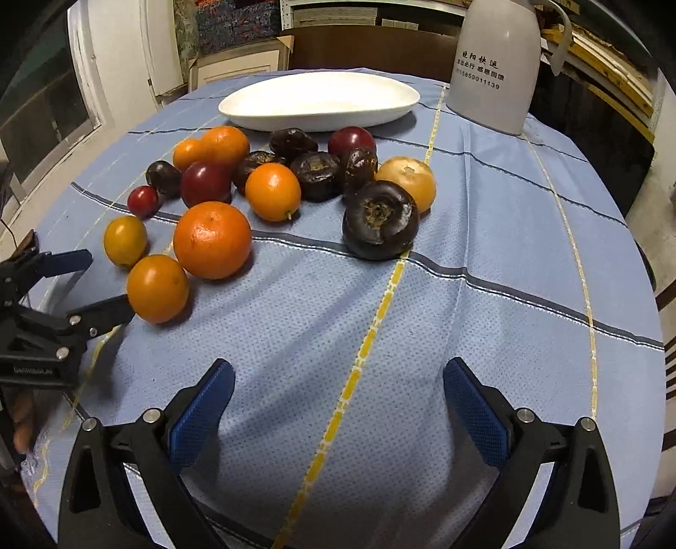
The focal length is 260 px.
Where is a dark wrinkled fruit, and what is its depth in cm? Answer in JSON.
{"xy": [381, 218], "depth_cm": 13.7}
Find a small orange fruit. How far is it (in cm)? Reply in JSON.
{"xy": [158, 288], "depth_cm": 10.6}
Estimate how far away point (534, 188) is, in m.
0.203
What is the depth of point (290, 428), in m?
0.098
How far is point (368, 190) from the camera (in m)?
0.138
